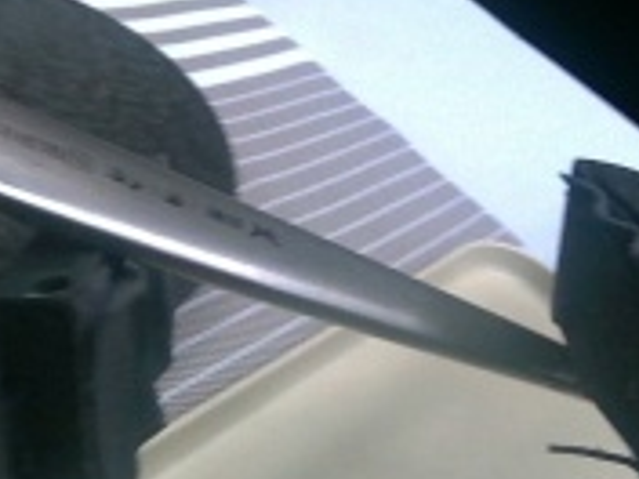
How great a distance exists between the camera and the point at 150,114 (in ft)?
1.043

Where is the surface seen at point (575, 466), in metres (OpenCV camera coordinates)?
(0.094, 0.083, 0.297)

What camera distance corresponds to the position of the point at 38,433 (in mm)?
76

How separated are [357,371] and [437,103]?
0.706ft

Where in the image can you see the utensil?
[143,201]

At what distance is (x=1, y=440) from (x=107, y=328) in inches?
0.68

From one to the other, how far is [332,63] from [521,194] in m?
0.125

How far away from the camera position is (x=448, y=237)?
367mm

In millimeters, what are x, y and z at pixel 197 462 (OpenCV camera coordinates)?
(-36, 66, 237)

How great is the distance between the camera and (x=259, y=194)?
0.335m

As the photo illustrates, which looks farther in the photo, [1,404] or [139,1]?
[139,1]

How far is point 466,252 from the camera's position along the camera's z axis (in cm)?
33.9

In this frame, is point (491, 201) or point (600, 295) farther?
point (491, 201)

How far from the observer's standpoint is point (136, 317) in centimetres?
8.2

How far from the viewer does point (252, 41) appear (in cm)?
42.0

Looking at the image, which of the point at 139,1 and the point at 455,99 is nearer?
the point at 139,1

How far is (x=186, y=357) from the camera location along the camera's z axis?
0.868ft
